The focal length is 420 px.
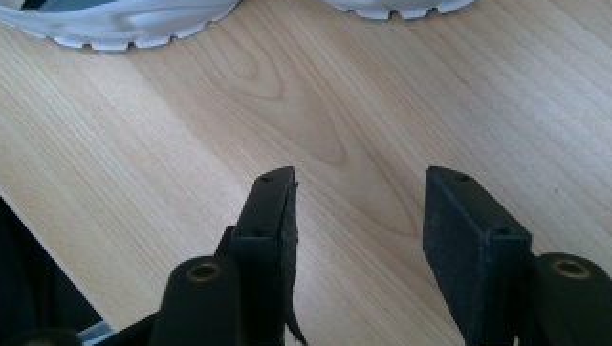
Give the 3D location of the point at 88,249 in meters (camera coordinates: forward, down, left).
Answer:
(0.179, 0.032, 0.091)

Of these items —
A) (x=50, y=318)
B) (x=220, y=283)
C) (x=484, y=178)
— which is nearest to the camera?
(x=220, y=283)

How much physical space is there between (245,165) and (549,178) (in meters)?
0.118

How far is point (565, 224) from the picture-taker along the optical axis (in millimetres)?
151

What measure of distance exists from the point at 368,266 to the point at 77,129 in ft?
0.443

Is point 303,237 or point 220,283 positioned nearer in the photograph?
point 220,283

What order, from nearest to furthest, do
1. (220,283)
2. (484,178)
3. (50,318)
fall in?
(220,283), (484,178), (50,318)

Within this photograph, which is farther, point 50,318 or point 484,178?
point 50,318

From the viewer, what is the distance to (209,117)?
0.567 feet

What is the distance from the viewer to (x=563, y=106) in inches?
6.00

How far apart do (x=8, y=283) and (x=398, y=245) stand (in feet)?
0.736

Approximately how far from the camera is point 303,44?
167 millimetres

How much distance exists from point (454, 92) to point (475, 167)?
3.0 centimetres

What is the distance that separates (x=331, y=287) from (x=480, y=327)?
9.3 centimetres

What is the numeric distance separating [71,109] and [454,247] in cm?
16.9

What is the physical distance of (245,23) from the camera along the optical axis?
171 millimetres

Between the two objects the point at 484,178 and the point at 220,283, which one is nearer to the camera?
the point at 220,283

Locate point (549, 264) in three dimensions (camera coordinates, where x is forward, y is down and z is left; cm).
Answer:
(6.8, 1.5, -4.1)

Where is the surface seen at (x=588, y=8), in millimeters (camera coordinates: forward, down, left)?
(152, -63, -108)

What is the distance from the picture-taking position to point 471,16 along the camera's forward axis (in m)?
0.158

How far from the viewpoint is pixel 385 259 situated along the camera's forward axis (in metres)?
0.161

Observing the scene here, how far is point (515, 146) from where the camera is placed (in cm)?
15.5

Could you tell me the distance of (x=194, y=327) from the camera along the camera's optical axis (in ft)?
0.190
